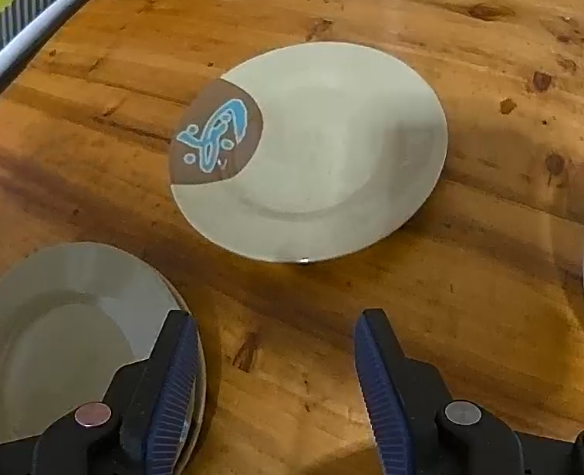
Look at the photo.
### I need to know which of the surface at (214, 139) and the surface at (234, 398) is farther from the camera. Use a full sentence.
Comparing the surface at (234, 398) and the surface at (214, 139), the more distant object is the surface at (214, 139).

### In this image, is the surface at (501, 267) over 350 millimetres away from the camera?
No

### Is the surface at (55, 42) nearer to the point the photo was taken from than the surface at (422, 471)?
No

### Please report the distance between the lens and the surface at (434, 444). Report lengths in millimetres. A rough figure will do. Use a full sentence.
The surface at (434, 444) is at a depth of 75 millimetres.

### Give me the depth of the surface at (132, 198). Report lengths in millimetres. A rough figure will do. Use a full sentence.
The z-distance from the camera to the surface at (132, 198) is 275 millimetres.

